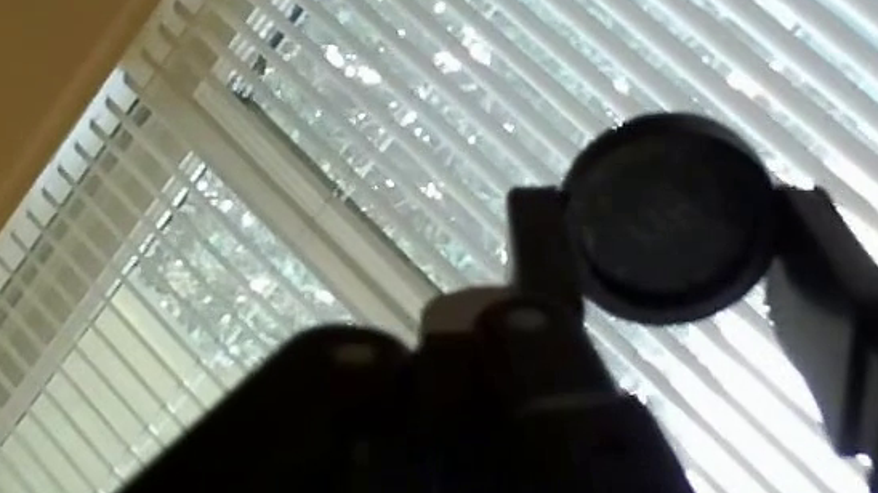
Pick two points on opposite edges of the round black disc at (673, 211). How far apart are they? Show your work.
True size ≈ 3.0 cm
Endpoints: (652, 116), (697, 319)
Size in the image = √((697 − 652)² + (319 − 116)²) = 208 px
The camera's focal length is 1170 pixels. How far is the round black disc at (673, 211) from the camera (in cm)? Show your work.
Distance = focal length × true size ÷ size in the image = 1170 × 3.0 ÷ 208 = 16.9 cm
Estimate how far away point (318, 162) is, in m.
0.757
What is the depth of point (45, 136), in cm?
81.0
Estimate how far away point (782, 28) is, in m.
0.636
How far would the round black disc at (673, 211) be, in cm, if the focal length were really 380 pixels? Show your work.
Distance = focal length × true size ÷ size in the image = 380 × 3.0 ÷ 208 = 5.5 cm
